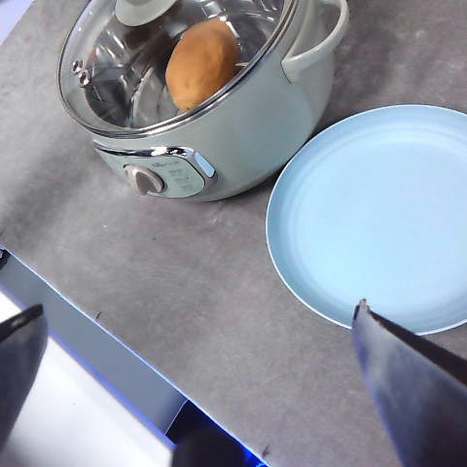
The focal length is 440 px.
Q: Is the blue plate located at column 386, row 208 on the left or right of the gripper as seen in the photo?
A: right
Q: gap between jaw tips and the potato located at column 200, row 65? Give it in centimeters.
A: 32.7
Q: For alignment with the lid located at column 114, row 92, is a left correction of the hand required? Write 1 for yes and 0 for no.
A: 1
Q: how far ahead of the gripper tips is the blue plate located at column 386, row 208 along its axis
Give it in centimeters.
A: 24.0
Q: would 50 centimeters of forward travel leave the gripper short of the lid located at column 114, row 92
Write 1 for yes and 0 for no.
A: 0
